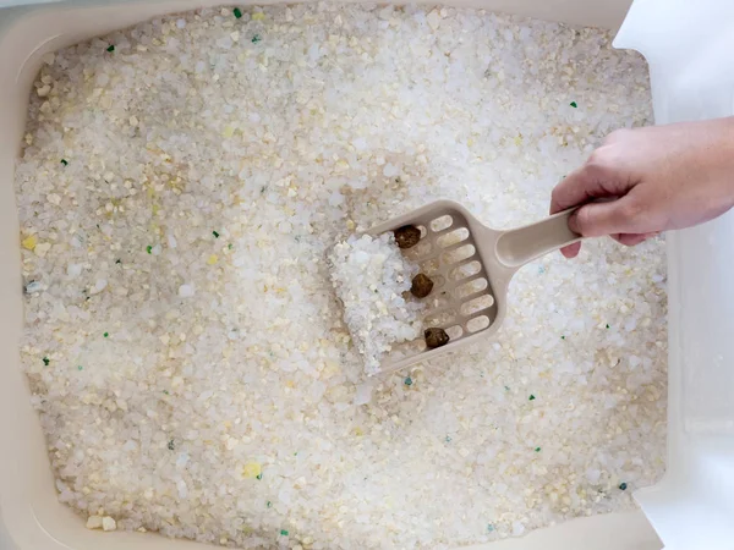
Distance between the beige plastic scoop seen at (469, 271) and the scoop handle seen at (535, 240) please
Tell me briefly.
Roughly 9.7 centimeters.
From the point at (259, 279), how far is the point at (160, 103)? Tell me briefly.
Around 17.1 centimeters, point to point.
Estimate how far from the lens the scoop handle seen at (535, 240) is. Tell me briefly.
83.2 centimeters or so.
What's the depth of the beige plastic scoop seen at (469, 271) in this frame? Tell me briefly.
Roughly 91.6 centimeters.
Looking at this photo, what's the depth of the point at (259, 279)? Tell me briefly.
Looks like 91.0 centimeters.
